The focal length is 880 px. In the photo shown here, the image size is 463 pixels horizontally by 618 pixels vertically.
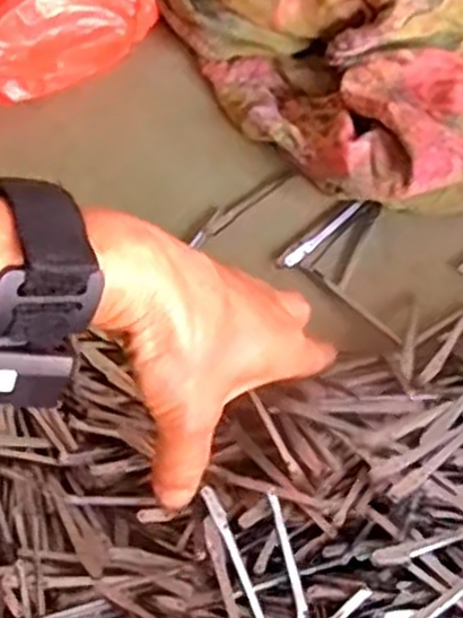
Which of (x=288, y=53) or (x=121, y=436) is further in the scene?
(x=288, y=53)

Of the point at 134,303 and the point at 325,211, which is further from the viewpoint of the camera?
the point at 325,211

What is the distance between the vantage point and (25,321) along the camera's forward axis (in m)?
0.272

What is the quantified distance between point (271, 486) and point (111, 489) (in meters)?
0.077

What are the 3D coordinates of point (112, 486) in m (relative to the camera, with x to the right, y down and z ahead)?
(-0.053, 0.080, 0.389)

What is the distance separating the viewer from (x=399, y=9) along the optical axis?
0.479m

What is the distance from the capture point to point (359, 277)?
1.548 feet

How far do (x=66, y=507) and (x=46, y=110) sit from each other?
24.6cm

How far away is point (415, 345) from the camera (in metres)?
0.441

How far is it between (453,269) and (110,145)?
0.203m

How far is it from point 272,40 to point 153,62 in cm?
7.5

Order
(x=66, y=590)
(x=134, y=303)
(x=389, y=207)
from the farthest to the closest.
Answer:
(x=389, y=207)
(x=66, y=590)
(x=134, y=303)

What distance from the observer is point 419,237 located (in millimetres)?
488

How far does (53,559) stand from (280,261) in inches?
7.72

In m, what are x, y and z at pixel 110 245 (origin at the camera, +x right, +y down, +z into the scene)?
(-0.039, -0.020, 0.281)

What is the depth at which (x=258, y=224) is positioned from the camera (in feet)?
1.605

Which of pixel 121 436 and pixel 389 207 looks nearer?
pixel 121 436

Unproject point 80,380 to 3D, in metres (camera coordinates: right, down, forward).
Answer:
(-0.073, 0.034, 0.421)

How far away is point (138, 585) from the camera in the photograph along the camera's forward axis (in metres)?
0.362

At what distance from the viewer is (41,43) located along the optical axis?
511 mm

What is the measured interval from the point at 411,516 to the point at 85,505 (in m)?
0.143

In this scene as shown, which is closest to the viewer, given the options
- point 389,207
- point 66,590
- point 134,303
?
point 134,303

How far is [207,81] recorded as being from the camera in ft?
1.765
